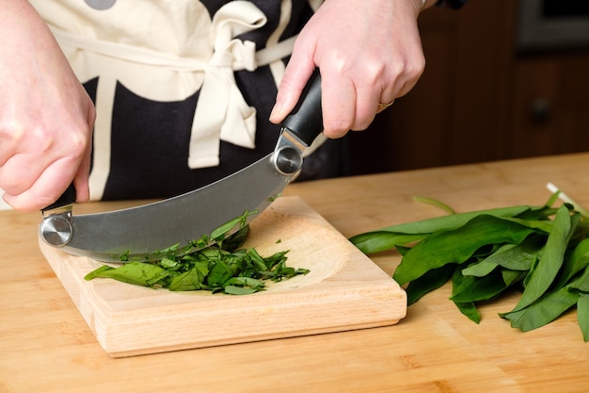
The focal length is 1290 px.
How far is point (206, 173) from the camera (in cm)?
112.0
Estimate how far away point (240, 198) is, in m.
0.93
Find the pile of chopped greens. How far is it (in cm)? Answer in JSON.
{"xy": [204, 265], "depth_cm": 88.5}
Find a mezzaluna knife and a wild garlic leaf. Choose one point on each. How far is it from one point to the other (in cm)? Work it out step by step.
Mezzaluna knife: pixel (188, 205), depth ≈ 91.6 cm
Wild garlic leaf: pixel (457, 245), depth ≈ 91.4 cm
Difference across the image ≈ 19.2 cm
Depth difference = 91.6 - 91.4 = 0.2 cm
Distance = sqrt(difference across the image^2 + depth difference^2) = sqrt(19.2^2 + 0.2^2) = 19.2 cm
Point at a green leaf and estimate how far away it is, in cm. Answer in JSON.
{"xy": [453, 221], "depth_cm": 95.2}
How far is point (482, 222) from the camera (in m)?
0.92
